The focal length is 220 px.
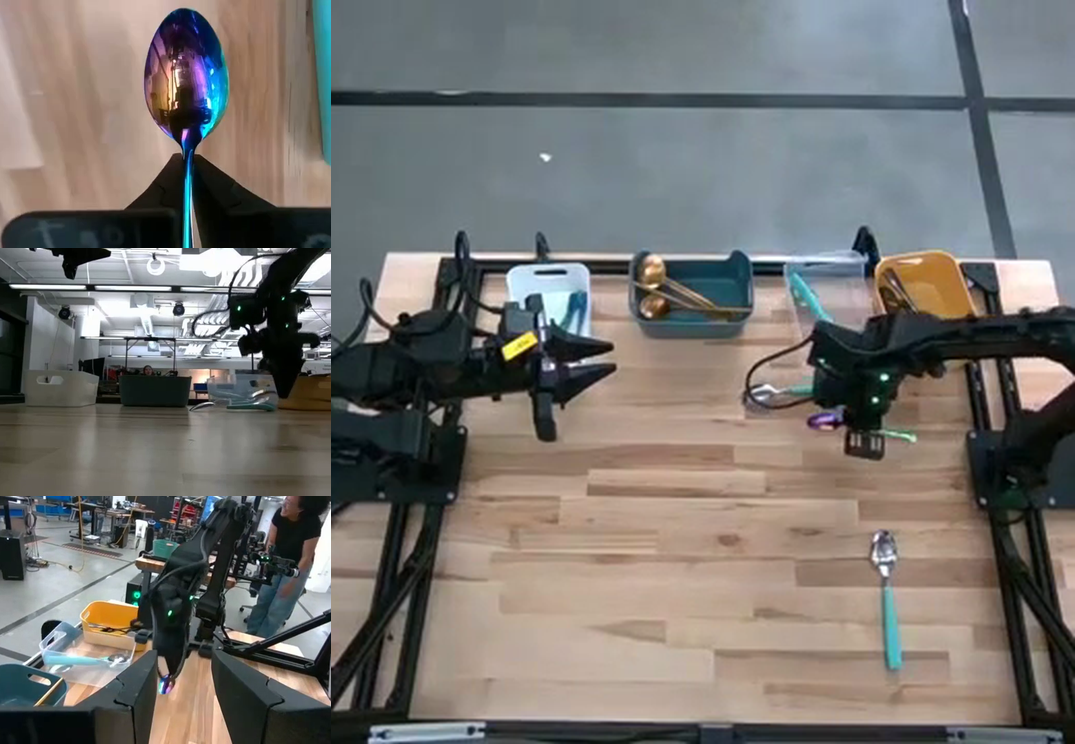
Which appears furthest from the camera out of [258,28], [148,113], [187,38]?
[148,113]

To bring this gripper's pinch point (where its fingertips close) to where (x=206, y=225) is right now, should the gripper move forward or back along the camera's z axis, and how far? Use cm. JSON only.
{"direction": "back", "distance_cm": 3.5}

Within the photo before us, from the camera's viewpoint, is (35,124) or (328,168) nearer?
(328,168)

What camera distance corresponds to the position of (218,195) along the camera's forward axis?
0.065 meters

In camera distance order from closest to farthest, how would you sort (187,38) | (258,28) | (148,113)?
(187,38) → (258,28) → (148,113)

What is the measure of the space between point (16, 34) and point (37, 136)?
2.63 inches

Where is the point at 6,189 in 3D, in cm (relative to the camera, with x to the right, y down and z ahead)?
(-12.2, 5.0, 17.1)

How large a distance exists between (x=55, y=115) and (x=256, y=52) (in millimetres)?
131

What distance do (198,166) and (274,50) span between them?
8.1 centimetres

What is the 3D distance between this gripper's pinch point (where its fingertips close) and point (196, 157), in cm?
1.3

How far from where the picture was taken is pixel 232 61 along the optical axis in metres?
0.126

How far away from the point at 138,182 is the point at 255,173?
3.03 inches

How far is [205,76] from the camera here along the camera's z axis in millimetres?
86

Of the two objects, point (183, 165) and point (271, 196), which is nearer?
point (183, 165)

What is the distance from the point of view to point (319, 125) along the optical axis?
5.02 inches

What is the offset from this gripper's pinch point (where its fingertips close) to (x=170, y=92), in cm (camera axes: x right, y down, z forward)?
(-1.0, -3.1, -2.1)

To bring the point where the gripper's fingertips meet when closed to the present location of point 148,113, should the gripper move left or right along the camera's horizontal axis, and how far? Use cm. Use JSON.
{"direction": "left", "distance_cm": 2.2}

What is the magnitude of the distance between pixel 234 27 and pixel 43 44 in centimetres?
11.5

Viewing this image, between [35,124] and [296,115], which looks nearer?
[296,115]

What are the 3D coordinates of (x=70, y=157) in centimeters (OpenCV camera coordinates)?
(-6.6, 2.3, 15.6)

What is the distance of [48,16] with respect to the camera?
0.134 metres

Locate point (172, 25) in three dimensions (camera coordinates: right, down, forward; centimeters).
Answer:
(0.3, -3.9, 8.7)

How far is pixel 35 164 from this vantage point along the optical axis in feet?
0.530

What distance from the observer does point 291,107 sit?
127 mm

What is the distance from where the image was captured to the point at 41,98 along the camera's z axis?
0.485 feet

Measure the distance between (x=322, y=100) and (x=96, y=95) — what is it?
0.431 feet

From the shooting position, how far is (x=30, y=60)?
142 mm
